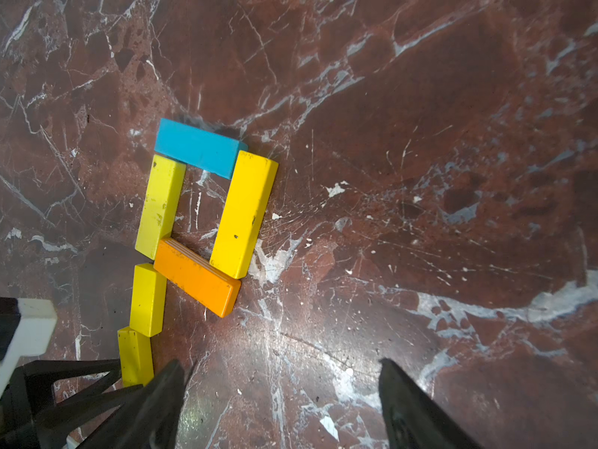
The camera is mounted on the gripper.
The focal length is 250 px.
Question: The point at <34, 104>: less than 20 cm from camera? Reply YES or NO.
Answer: NO

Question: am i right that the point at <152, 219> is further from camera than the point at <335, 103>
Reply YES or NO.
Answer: YES

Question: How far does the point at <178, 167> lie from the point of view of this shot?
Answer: 22.1 cm

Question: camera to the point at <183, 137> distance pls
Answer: 21.3 cm

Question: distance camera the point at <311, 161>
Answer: 18.9 cm

